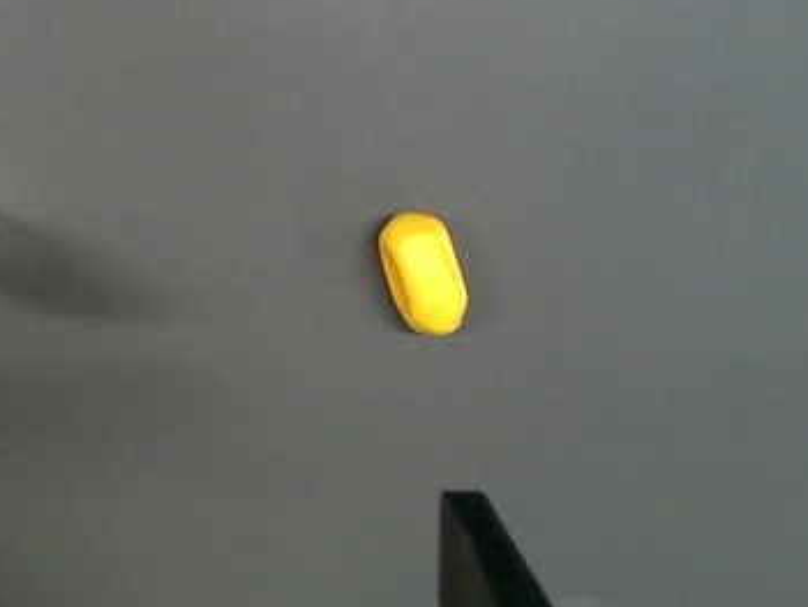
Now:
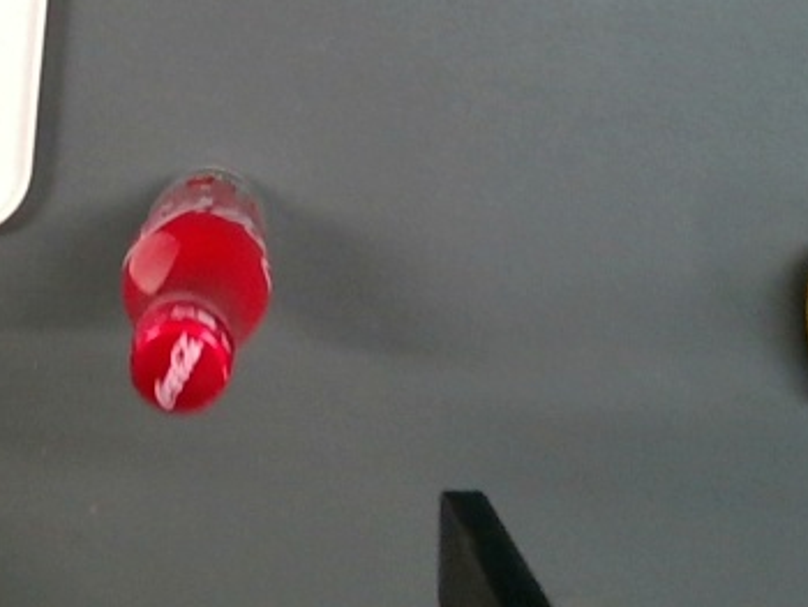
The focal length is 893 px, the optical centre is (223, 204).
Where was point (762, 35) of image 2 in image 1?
[319, 73]
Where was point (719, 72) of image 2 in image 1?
[292, 101]
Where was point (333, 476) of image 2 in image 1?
[64, 407]
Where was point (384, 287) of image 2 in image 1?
[79, 269]
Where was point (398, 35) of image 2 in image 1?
[64, 94]
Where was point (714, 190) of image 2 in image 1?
[303, 183]
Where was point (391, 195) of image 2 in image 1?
[75, 204]
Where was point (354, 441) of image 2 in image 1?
[75, 381]
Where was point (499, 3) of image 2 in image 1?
[131, 66]
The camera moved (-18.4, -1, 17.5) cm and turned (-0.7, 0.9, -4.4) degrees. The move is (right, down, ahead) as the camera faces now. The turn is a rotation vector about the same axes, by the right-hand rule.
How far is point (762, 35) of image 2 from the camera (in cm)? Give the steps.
In image 1: (319, 73)
Lens distortion: small
Without the rotation = (319, 73) rotated by (0.7, -0.9, 4.4) degrees = (315, 69)
Shift in x = 315 − 762 = -447 px
Pixels from centre = 315 − 223 = 92 px
Depth = (focal length × move right − pixels from centre × move ahead) ÷ shift = (893 × (-18.4) − 92 × 17.5) ÷ (-447) = (-16431.2 − 1610) ÷ (-447) = -18041.2 ÷ (-447) = 40.4 cm
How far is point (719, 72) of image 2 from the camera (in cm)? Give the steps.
In image 1: (292, 101)
Lens distortion: small
Without the rotation = (292, 101) rotated by (0.7, -0.9, 4.4) degrees = (286, 95)
Shift in x = 286 − 719 = -433 px
Pixels from centre = 286 − 223 = 63 px
Depth = (focal length × move right − pixels from centre × move ahead) ÷ shift = (893 × (-18.4) − 63 × 17.5) ÷ (-433) = (-16431.2 − 1102.5) ÷ (-433) = -17533.7 ÷ (-433) = 40.5 cm
